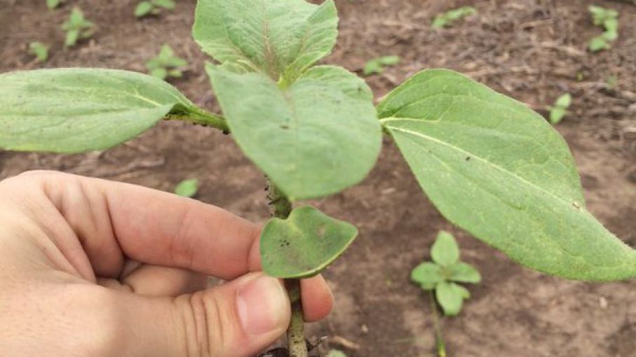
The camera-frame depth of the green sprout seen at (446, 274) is 723mm.
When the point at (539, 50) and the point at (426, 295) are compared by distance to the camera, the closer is the point at (426, 295).
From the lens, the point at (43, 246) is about 453mm away.
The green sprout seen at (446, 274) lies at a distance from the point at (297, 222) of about 337mm.
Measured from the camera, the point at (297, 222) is 407mm away.
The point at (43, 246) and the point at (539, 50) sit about 656mm from each other.
